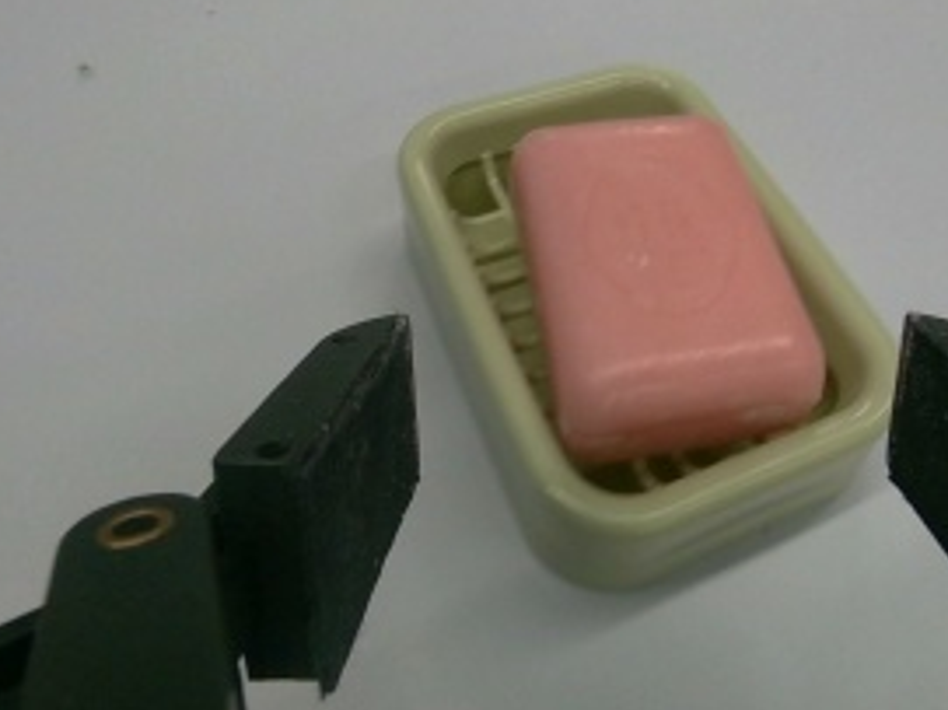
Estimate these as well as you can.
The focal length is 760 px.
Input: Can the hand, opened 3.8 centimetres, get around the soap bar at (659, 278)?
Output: No.
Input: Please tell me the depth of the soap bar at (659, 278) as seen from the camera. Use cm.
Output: 15.4 centimetres.
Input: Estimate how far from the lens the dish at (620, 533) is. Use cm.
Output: 14.1 centimetres.
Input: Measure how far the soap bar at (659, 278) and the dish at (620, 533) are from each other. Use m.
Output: 0.051 metres.
